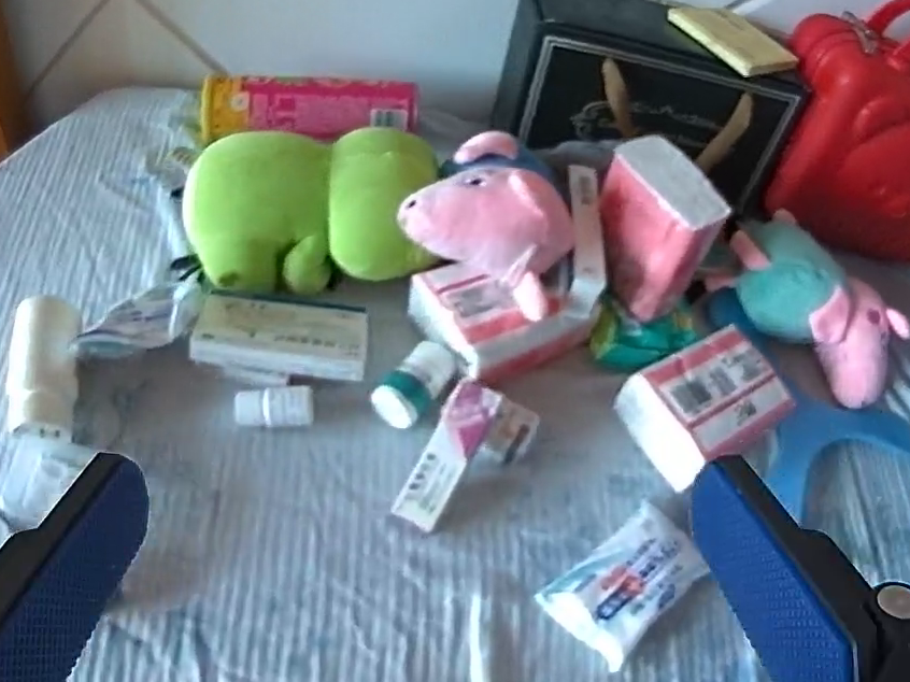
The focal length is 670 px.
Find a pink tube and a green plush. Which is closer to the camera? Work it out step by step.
Pink tube: at (316, 100), depth ≈ 60.9 cm
Green plush: at (304, 202), depth ≈ 48.0 cm
Comparison: 48.0 < 60.9
Answer: green plush
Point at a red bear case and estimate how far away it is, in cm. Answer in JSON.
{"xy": [884, 144], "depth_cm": 53.5}
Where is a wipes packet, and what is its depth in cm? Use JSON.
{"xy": [622, 581], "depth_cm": 37.6}
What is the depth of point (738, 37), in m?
0.553
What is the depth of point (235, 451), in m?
0.426
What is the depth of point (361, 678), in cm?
33.6
